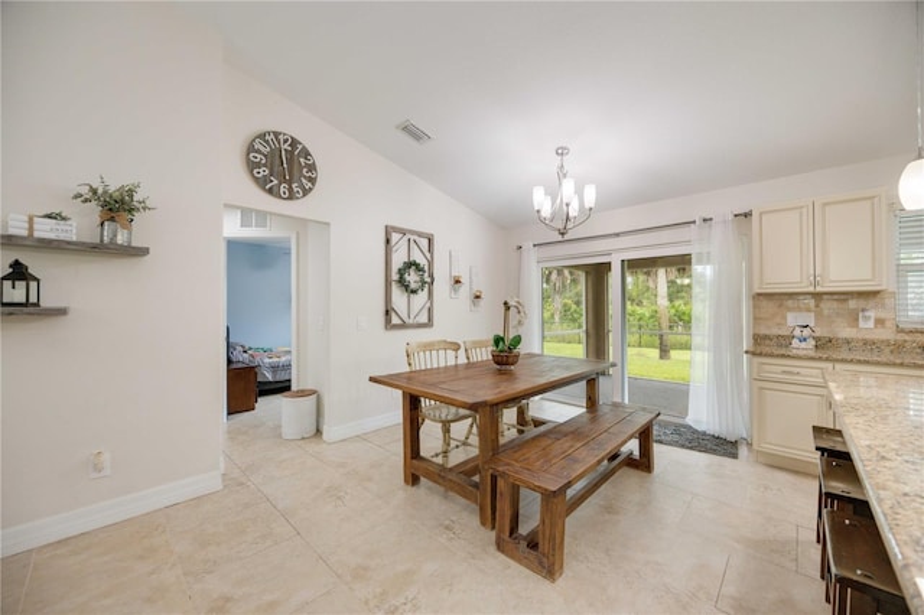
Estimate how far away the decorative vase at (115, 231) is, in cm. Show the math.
Edges: (99, 233), (131, 233)
Actual size ≈ 18.5 cm
Apparent size = 131 − 99 = 32 px
Focal length ≈ 380 px
Distance from the camera = focal length × actual size ÷ apparent size = 380 × 18.5 ÷ 32 = 219.7 cm
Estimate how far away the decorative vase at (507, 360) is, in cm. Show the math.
Edges: (491, 359), (519, 359)
Actual size ≈ 21.4 cm
Apparent size = 519 − 491 = 28 px
Distance from the camera = focal length × actual size ÷ apparent size = 380 × 21.4 ÷ 28 = 290.4 cm
